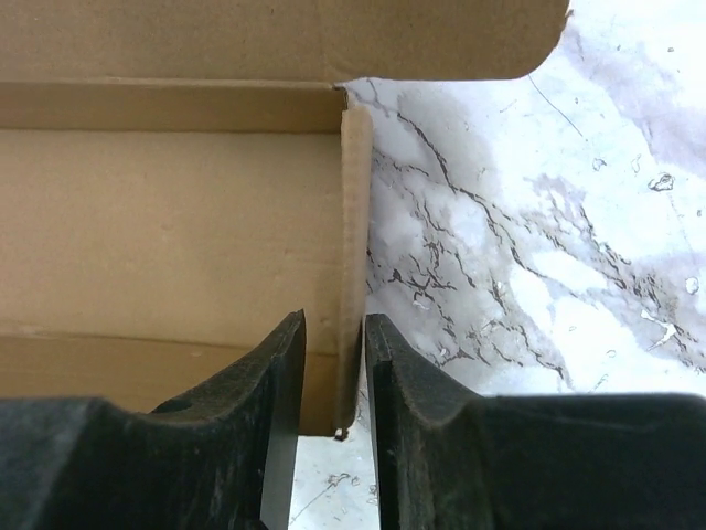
<question>Let me know the depth of the point at (25, 147). In cm, please.</question>
<answer>Around 18.0 centimetres.</answer>
<question>The point at (376, 186) is how far from the camera? In cm, please.</question>
<answer>Around 17.1 centimetres.</answer>
<question>What's the depth of the point at (608, 158) in this frame? In cm, please.</question>
<answer>Around 16.2 centimetres.</answer>
<question>From this vantage point, how far off is the point at (235, 243)? In cm, please.</question>
<answer>Around 17.7 centimetres.</answer>
